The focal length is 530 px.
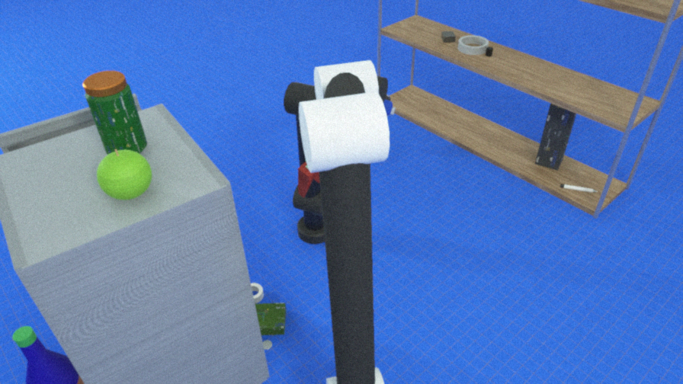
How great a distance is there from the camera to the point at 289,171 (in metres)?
1.682

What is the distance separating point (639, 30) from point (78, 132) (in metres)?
2.477

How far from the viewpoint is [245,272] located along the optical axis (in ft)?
2.990

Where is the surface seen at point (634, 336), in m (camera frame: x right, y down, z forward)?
(0.654, 0.322, 1.179)

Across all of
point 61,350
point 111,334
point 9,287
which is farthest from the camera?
point 9,287

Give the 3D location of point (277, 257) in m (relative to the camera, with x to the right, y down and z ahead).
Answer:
(-0.168, 0.172, 1.393)

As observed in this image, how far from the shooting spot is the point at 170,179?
0.800 metres

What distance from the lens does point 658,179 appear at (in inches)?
63.15

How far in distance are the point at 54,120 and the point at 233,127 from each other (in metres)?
0.931

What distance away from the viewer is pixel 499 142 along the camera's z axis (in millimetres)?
1749

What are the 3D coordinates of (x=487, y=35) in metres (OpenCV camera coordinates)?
(0.677, -0.726, 2.450)

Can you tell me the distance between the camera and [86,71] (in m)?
2.266

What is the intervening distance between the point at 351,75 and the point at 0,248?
3.883 feet

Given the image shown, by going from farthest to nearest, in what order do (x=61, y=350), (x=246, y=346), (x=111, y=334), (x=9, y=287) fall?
(x=9, y=287) → (x=61, y=350) → (x=246, y=346) → (x=111, y=334)

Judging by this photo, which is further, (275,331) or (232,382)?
(275,331)

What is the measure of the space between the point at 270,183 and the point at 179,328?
2.613 ft

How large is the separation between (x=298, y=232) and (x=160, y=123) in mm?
591

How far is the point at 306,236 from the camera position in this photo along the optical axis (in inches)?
55.52

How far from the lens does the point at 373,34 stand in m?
2.489

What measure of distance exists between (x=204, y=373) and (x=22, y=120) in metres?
1.476

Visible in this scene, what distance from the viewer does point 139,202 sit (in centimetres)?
76.0

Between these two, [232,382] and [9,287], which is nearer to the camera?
[232,382]

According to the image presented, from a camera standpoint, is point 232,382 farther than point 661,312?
No
